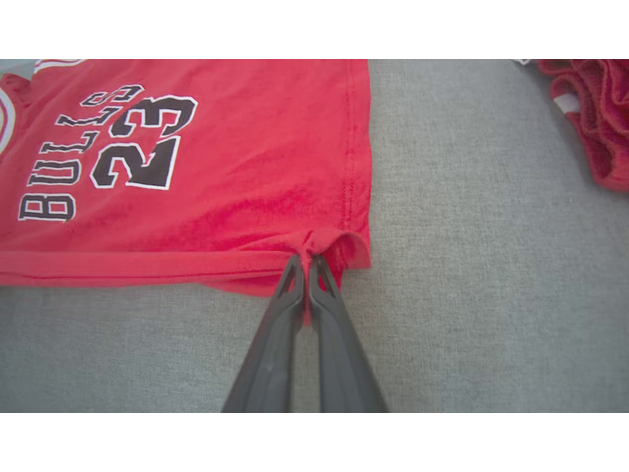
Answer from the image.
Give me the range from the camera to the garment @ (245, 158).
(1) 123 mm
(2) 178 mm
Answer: (2)
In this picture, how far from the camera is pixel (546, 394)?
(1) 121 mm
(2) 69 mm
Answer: (1)
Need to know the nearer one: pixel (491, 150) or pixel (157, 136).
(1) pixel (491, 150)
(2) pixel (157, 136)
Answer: (1)
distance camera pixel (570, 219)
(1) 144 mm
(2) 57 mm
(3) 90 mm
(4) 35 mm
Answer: (1)
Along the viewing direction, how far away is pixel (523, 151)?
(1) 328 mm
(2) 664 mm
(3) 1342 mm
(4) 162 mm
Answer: (4)
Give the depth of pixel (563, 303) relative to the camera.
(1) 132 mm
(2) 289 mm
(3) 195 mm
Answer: (1)
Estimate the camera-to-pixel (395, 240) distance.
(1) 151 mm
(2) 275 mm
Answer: (1)
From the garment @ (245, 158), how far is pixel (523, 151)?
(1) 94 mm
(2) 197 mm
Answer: (2)
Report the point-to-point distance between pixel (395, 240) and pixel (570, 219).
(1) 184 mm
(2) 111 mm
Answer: (2)
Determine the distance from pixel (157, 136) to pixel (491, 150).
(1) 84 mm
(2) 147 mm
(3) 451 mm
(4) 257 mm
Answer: (4)
